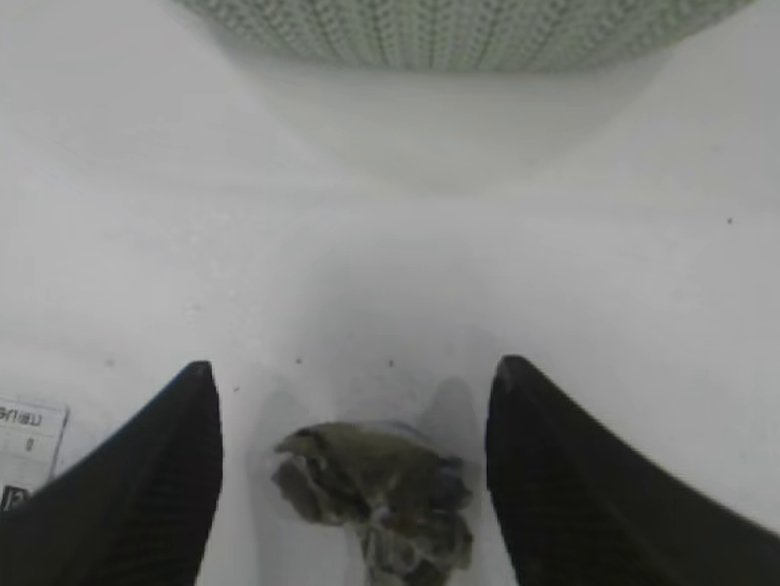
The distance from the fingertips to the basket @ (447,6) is sixty-seven millimetres.
